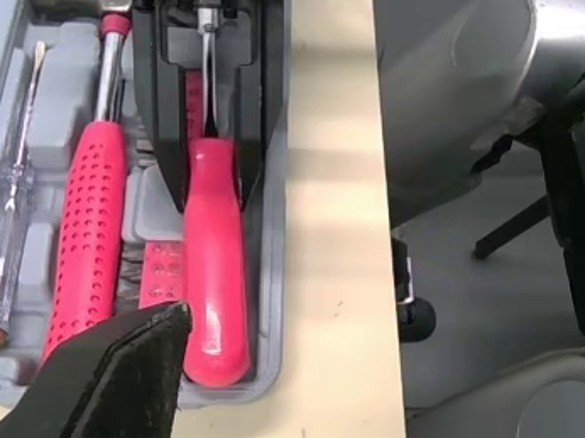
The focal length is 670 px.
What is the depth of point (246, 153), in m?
0.229
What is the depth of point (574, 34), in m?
0.371
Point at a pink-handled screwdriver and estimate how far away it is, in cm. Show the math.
Position in the image: (88, 244)
Endpoints: (68, 185), (125, 192)
Size in pixels = √((125 - 68)² + (192 - 185)²) = 57 px
True size ≈ 2.1 cm
Depth = focal length · true size / size in pixels = 670 · 2.1 / 57 = 24.7 cm
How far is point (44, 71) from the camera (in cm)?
26.0
